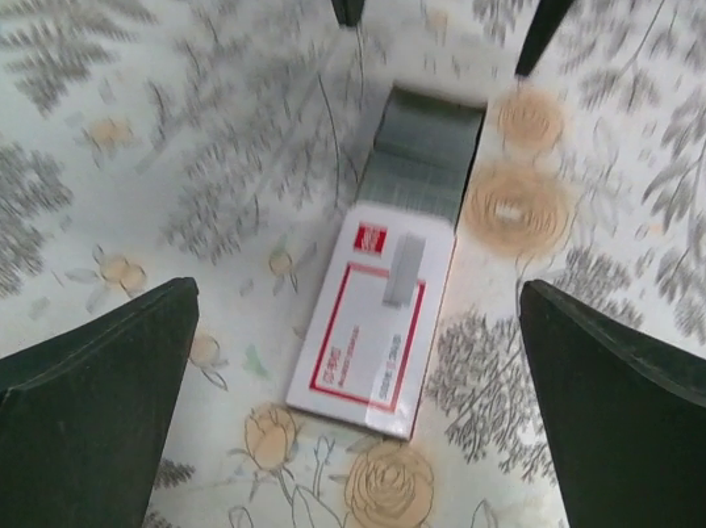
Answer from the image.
Am I right that the white-and-red box is wider than 2 cm? Write 1 for yes and 0 for no.
1
how long the white-and-red box in real life
About 7.1 cm.
